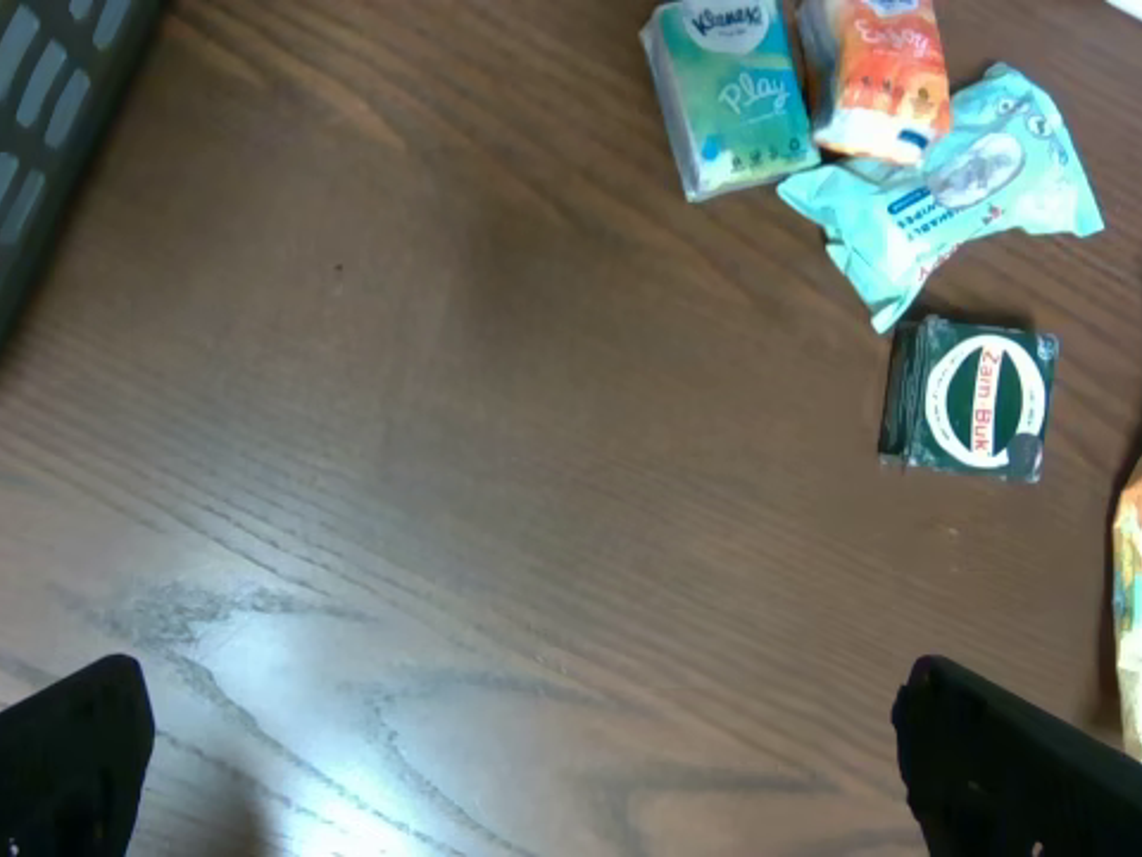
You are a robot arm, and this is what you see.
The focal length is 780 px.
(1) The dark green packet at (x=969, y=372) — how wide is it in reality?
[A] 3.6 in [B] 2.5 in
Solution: [B]
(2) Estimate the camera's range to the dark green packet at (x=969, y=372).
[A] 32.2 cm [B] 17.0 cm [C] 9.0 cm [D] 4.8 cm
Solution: [A]
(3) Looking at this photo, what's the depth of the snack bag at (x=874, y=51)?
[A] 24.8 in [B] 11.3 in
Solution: [B]
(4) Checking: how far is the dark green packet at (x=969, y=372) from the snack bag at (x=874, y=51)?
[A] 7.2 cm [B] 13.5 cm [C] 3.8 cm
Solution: [B]
